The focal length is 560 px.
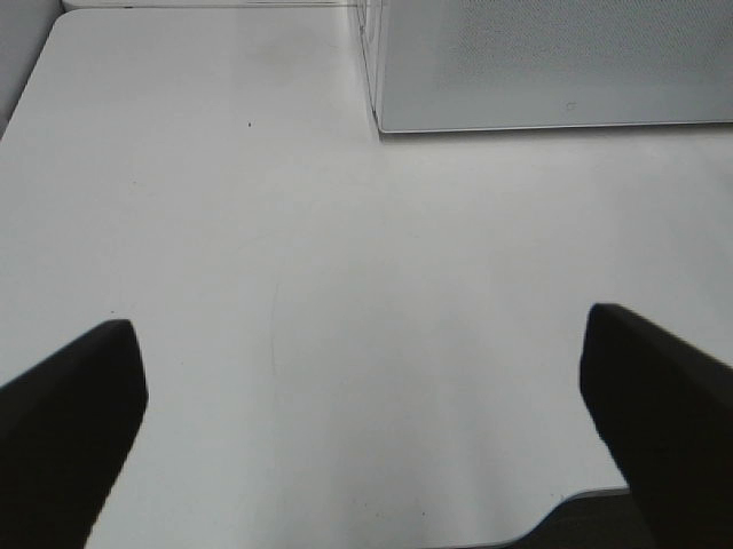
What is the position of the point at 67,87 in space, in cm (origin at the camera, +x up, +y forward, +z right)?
(16.9, 59.5, -31.0)

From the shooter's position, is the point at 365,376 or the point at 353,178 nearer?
the point at 365,376

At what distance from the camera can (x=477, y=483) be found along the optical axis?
355mm

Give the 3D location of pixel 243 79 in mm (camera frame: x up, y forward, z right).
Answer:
(185, 616, -131)

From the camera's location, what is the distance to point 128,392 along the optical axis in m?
0.115

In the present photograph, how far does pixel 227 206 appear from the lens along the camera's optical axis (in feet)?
1.629

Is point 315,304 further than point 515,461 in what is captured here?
Yes

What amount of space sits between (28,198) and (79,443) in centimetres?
47.1

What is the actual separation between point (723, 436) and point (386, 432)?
30.9 centimetres

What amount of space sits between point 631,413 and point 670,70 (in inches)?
20.46

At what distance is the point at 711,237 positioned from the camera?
0.492m

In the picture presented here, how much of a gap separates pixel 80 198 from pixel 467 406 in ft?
1.208

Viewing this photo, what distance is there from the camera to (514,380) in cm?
40.0

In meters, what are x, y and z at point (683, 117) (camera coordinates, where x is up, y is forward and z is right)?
(0.132, 0.571, 0.318)

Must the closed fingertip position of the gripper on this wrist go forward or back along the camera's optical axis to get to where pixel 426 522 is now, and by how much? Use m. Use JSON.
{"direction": "forward", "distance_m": 0.219}

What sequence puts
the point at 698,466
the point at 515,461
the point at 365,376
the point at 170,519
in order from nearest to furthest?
the point at 698,466
the point at 170,519
the point at 515,461
the point at 365,376

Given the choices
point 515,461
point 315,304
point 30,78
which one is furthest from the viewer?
point 30,78

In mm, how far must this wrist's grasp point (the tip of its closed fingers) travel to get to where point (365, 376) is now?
282

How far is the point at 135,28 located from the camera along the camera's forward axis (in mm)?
671

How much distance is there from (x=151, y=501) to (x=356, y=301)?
190mm

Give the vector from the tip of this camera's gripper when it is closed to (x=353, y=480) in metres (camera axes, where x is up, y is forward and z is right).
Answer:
(-0.112, 0.232, -0.007)

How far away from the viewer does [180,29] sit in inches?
26.56

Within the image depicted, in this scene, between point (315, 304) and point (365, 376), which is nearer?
point (365, 376)

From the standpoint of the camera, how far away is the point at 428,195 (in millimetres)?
513

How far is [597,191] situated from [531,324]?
0.169 m

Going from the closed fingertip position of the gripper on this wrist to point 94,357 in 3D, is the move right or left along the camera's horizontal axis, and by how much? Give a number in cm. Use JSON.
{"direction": "left", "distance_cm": 4.8}

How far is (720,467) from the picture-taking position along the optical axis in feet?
0.266
